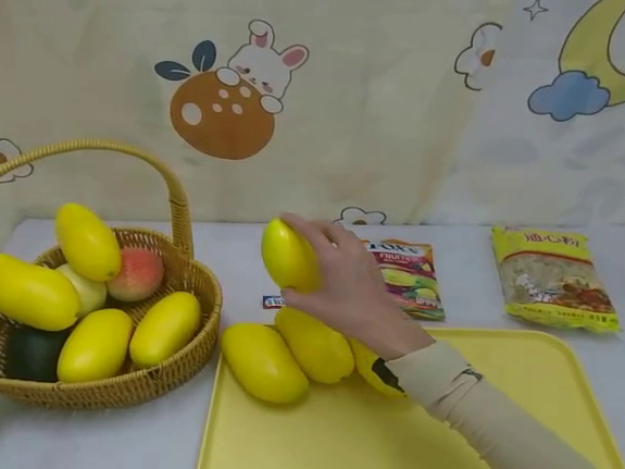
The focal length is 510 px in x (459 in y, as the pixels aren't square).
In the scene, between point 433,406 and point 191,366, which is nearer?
point 433,406

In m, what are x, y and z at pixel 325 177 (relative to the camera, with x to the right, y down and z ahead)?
(0.019, -0.092, 0.733)

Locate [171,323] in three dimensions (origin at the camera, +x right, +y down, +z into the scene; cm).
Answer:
(-16.1, 11.3, 58.8)

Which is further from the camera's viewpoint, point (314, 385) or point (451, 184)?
point (451, 184)

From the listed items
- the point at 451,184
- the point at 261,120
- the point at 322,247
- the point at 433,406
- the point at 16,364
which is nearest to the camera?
the point at 433,406

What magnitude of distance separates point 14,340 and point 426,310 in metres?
0.476

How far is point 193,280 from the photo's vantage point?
0.627 metres

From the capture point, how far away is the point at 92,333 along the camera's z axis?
1.818 ft

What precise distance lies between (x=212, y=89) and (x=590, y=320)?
57.1 cm

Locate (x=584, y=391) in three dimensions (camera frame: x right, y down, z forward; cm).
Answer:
(29.8, 19.2, 54.9)

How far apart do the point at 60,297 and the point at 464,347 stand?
443 mm

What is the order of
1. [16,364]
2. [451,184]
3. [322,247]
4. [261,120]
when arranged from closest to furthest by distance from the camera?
1. [322,247]
2. [16,364]
3. [261,120]
4. [451,184]

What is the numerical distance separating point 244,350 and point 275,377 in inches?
1.95

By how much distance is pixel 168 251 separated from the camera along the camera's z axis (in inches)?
25.40

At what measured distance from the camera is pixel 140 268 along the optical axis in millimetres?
630

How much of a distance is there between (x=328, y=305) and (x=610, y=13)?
0.510 m

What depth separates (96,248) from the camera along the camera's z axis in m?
0.579

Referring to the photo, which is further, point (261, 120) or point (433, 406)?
point (261, 120)

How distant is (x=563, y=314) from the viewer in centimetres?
63.3

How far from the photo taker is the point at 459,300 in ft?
2.230

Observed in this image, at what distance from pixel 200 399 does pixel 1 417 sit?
209mm

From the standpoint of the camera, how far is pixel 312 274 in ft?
1.572

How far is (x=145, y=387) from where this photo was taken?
1.736 ft
